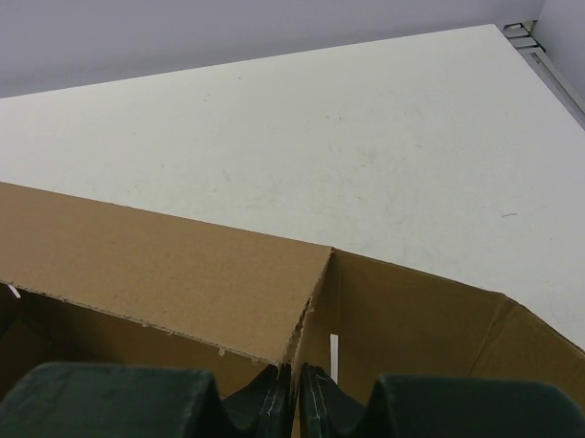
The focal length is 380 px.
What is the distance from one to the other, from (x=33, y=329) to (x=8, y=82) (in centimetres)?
30.9

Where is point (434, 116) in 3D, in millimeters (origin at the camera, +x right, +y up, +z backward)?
(129, 94, -341)

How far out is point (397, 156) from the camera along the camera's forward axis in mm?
328

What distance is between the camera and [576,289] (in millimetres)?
269

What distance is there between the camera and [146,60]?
413 millimetres

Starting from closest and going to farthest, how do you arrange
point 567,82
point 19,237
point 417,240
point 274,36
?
point 19,237
point 417,240
point 567,82
point 274,36

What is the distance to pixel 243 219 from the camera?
1.058 feet

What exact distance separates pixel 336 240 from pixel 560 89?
0.840ft

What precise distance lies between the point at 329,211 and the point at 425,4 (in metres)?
0.27

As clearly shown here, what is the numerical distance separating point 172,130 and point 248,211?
0.404ft

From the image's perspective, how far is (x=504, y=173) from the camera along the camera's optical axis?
310 mm

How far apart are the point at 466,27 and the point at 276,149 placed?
24.6 centimetres

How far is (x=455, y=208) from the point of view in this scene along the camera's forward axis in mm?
304

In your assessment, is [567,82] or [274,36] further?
[274,36]

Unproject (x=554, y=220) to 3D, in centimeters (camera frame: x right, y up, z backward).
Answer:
(20.4, -0.1, -28.9)

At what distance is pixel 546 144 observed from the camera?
0.32m

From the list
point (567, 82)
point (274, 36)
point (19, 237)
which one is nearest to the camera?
point (19, 237)

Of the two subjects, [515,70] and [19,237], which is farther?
[515,70]

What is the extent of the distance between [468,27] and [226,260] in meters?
0.38

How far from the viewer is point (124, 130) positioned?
1.241 feet

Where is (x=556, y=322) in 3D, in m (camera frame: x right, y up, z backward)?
(0.185, -0.073, -0.262)

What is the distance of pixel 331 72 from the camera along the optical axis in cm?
37.6

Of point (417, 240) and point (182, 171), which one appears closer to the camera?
point (417, 240)
